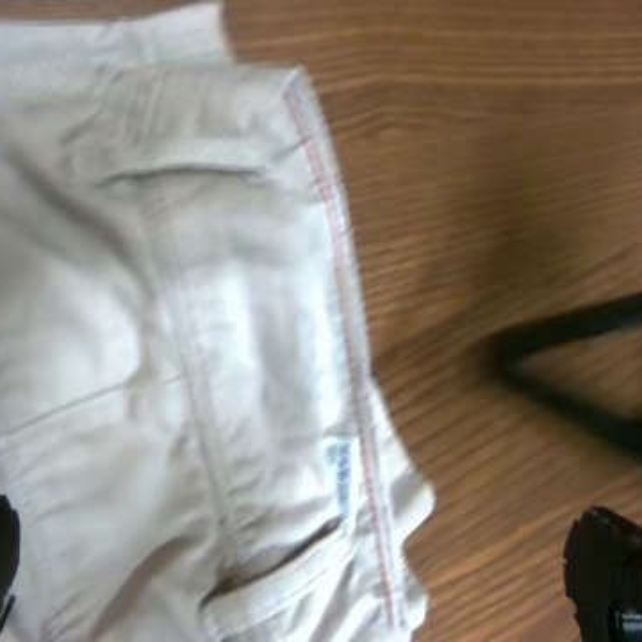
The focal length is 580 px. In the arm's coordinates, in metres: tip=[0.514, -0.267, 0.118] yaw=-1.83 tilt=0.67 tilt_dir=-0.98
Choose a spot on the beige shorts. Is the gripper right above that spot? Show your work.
Beige shorts: pixel (41, 304)
Going straight down, the gripper lands at: (134, 426)
Gap right in the image ≈ -0.031 m
Gap up in the image ≈ 0.042 m
Image right, in the arm's axes = (cos(yaw), sin(yaw)) = (cos(-1.83), sin(-1.83)) = (-0.256, -0.967)
Image up, in the arm's axes = (-sin(yaw), cos(yaw)) = (0.967, -0.256)
Move = gap right × image right + gap up × image up = -0.031 × (-0.256, -0.967) + 0.042 × (0.967, -0.256) = (0.049, 0.019) m
Goal = tip + move = (0.514, -0.267) + (0.049, 0.019) = (0.563, -0.248) m
Distance to move = √(0.049² + 0.019²) = 0.053 m
Lined up (within 0.02 m)? 0.053 ≥ 0.02, so no
